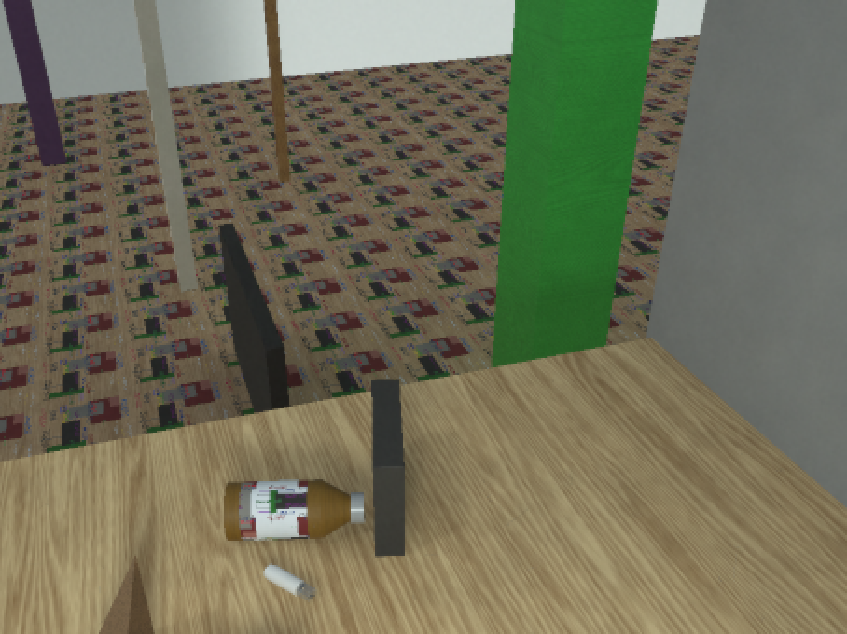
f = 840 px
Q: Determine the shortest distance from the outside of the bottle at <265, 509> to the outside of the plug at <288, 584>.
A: 2.9 cm
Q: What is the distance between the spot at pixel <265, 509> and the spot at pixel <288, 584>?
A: 7.5 cm
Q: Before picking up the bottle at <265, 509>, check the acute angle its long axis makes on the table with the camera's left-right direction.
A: 4 degrees
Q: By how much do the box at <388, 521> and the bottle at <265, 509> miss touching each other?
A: 1.0 cm
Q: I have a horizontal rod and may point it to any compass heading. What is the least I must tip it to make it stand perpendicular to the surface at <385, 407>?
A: 90 degrees
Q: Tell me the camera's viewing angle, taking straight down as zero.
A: 60 degrees
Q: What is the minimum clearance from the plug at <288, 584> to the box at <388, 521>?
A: 7.3 cm
